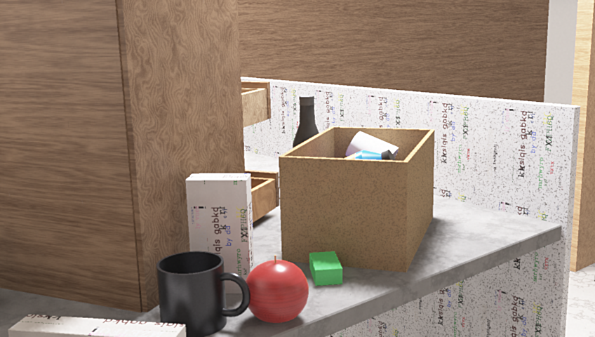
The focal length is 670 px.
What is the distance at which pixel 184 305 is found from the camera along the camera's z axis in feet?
2.636

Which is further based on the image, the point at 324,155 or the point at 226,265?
the point at 324,155

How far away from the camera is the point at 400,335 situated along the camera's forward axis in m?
1.588

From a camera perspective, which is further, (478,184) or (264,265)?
(478,184)

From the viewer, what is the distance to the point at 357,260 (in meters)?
1.027

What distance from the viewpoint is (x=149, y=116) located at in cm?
86.7

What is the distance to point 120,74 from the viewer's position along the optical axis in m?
0.822

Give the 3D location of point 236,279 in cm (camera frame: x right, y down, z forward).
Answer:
(-7.5, 13.6, 81.7)

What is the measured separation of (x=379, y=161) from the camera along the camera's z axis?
981mm

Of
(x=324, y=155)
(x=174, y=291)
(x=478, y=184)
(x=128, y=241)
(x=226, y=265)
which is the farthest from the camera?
(x=478, y=184)

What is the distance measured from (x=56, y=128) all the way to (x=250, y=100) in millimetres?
388

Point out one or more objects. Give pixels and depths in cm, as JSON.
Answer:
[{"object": "mug", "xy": [197, 292], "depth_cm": 80.2}, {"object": "block", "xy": [325, 268], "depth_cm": 96.2}, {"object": "box", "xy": [222, 221], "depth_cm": 91.9}]

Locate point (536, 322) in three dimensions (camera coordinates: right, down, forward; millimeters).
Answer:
(461, 297, 1286)

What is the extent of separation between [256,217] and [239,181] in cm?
33.8

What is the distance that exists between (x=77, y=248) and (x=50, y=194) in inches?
3.25

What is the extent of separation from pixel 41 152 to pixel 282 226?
375 millimetres

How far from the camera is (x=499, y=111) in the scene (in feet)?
4.190

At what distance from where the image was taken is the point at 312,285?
96.6 centimetres
